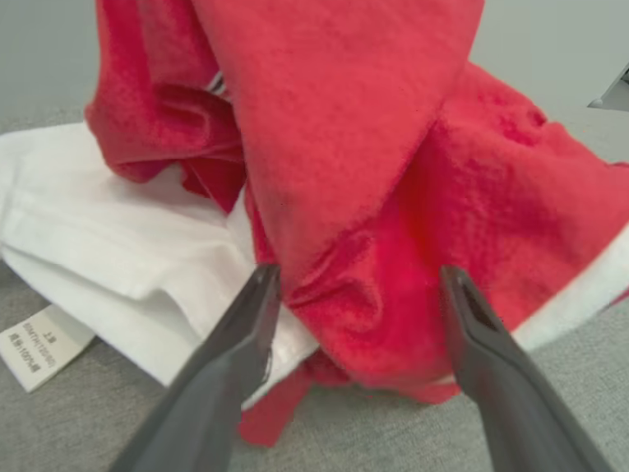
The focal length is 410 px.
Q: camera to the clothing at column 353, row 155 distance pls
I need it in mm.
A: Approx. 90 mm.
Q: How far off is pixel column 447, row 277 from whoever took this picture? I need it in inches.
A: Approx. 3.8 in.
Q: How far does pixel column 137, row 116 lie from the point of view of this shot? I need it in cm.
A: Approx. 10.9 cm.
